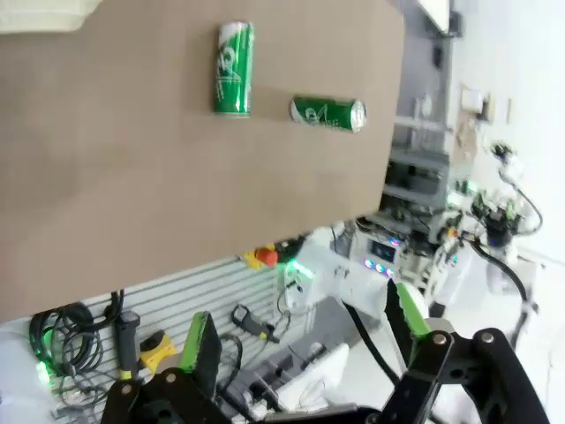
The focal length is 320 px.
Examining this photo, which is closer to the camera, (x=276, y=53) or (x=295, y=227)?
(x=276, y=53)

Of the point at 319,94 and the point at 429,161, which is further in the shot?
the point at 429,161

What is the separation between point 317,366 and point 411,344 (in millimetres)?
1100

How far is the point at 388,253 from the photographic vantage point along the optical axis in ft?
9.632

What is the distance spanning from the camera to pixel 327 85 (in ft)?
1.979

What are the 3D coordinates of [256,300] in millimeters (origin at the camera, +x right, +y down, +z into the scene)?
(-90, 207, 873)

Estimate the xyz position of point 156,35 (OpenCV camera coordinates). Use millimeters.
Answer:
(-167, -242, 331)

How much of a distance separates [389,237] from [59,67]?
2907 millimetres

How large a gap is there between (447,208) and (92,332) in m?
2.448

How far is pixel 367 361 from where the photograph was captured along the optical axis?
3.057 meters

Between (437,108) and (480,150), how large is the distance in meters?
0.841

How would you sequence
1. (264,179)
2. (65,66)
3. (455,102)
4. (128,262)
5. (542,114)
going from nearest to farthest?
1. (65,66)
2. (128,262)
3. (264,179)
4. (542,114)
5. (455,102)

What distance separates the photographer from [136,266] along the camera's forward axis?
42.5 centimetres

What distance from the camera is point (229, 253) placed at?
1.834 feet

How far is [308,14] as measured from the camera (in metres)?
0.499

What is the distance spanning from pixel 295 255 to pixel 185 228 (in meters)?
0.471

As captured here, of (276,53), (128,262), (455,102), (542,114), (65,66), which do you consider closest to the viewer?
(65,66)

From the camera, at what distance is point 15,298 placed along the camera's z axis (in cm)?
29.0

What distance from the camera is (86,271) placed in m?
0.364

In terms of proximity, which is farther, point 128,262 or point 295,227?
point 295,227

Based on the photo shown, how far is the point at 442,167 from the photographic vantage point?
223.5 cm

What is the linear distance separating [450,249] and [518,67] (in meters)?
2.419

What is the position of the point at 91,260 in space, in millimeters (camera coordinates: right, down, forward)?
(-262, 44, 367)
